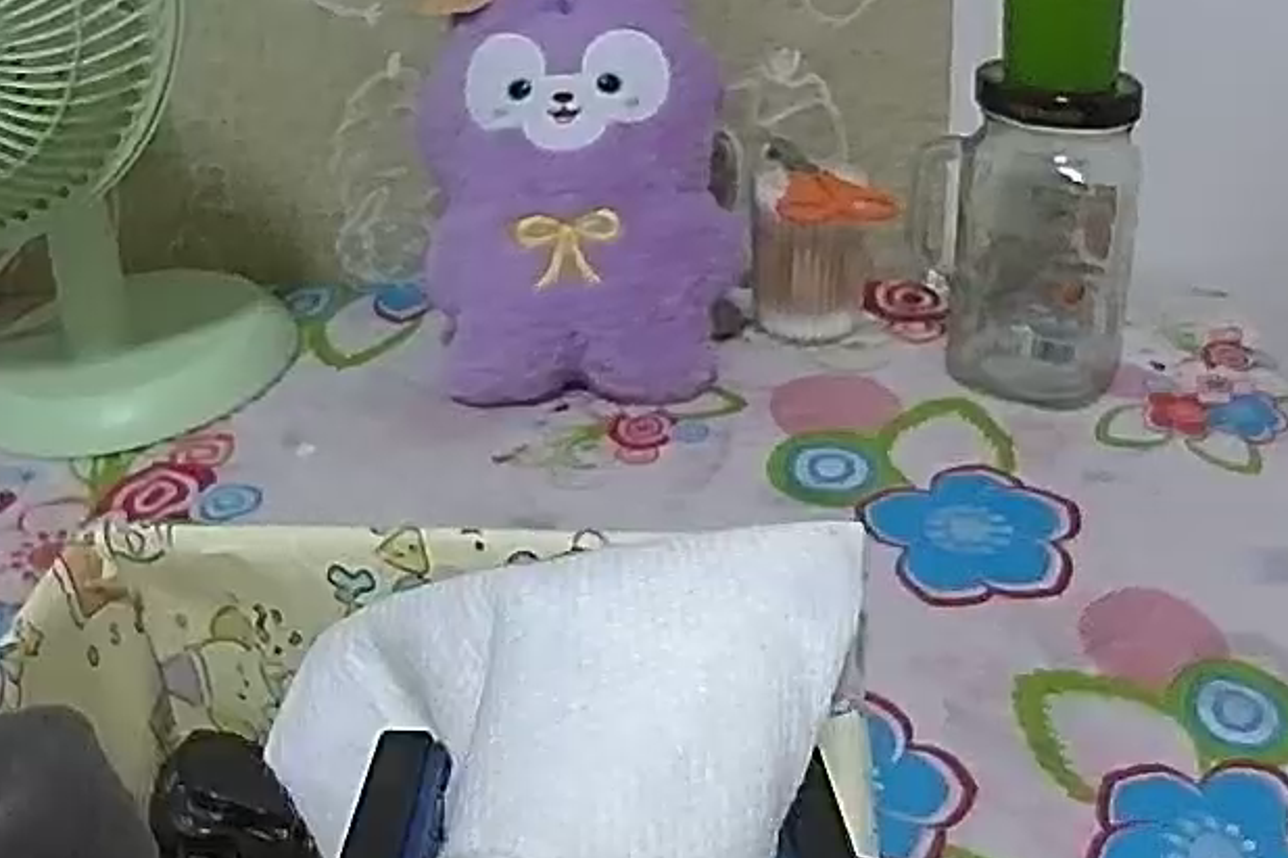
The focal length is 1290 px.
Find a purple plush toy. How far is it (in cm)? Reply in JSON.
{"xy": [583, 245], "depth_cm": 53.8}
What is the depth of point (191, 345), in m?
0.597
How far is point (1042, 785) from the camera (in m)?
0.350
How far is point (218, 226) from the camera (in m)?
0.693
